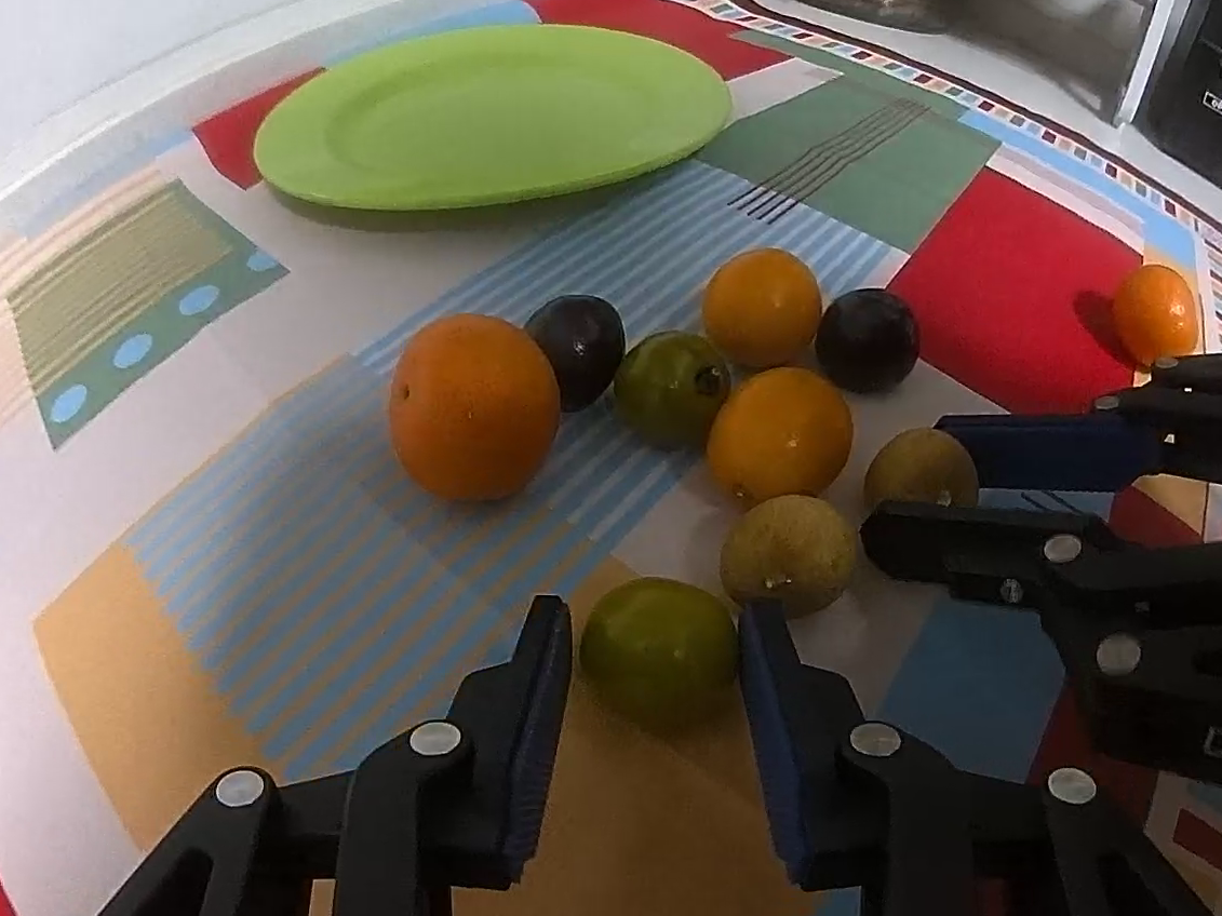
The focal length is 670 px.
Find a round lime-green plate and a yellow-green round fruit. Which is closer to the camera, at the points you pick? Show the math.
Round lime-green plate: pixel (484, 116), depth ~ 27.5 cm
Yellow-green round fruit: pixel (790, 550), depth ~ 12.3 cm
Comparison: 12.3 < 27.5
Answer: yellow-green round fruit
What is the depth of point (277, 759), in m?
0.11
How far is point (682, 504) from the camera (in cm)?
15.6
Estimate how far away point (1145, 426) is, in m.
0.12
